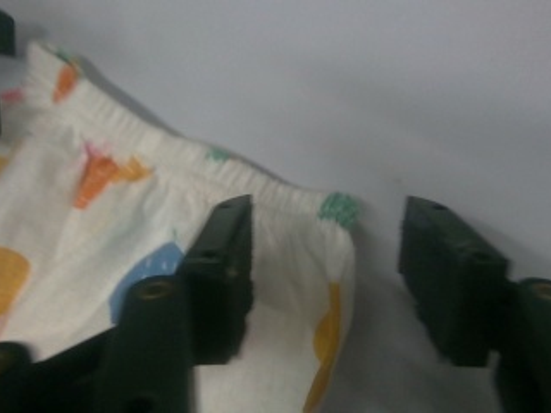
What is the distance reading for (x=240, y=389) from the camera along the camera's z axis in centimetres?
9.4

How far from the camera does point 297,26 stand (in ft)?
0.542

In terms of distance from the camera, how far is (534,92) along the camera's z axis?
0.407 ft

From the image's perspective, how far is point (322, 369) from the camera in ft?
0.296

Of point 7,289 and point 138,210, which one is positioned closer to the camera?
point 138,210

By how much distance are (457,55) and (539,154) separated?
48 millimetres

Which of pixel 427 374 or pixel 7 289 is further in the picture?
pixel 7 289

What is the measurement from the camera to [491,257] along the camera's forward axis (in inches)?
2.71

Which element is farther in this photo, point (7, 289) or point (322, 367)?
point (7, 289)

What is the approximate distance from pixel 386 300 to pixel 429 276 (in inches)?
1.41

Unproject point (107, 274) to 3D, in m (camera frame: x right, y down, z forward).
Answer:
(-0.048, 0.020, 0.110)

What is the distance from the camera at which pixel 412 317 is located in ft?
0.361

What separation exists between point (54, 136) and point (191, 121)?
5.7 centimetres

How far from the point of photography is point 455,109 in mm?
130

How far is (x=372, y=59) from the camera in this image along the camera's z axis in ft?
0.484

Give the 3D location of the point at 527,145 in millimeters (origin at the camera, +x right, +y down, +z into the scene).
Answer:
(83, -20, 118)

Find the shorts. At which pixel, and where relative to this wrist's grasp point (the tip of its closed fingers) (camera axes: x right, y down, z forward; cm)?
[54, 224], offset (-9.7, 0.0, 3.3)

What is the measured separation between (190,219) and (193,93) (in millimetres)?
83
